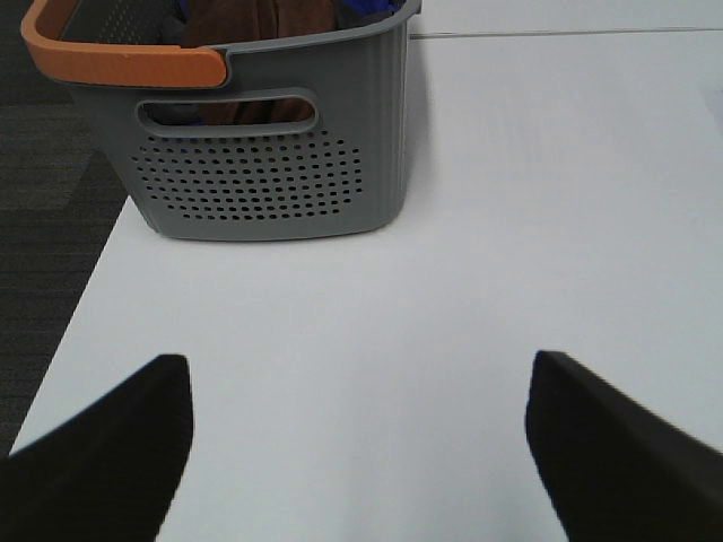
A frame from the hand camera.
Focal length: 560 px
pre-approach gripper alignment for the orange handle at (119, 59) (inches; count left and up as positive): (+5.3, +2.3)
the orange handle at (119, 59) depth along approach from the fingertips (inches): 9.5
